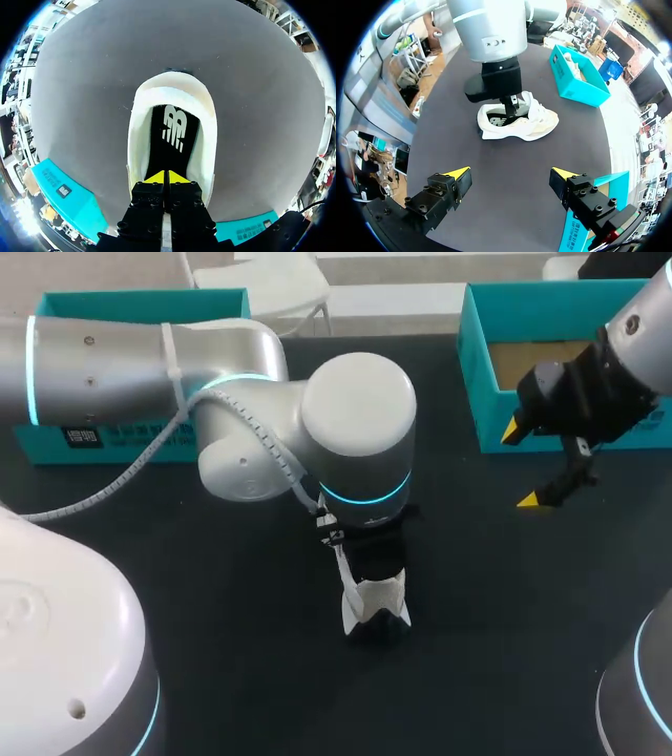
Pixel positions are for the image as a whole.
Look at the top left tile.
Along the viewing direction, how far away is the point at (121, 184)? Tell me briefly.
I'd estimate 22.9 cm.
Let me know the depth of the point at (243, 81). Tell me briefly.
Somewhere near 14.5 cm.
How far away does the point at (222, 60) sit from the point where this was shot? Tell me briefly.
Roughly 14.2 cm.
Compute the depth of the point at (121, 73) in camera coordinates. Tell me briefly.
Its depth is about 16.8 cm.
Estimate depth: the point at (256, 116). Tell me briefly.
Close to 15.5 cm.
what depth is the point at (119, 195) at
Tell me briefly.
Estimated at 24.2 cm.
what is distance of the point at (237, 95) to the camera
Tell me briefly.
About 15.3 cm.
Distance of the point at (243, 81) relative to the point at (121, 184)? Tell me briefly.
Best guess: 33.5 cm.
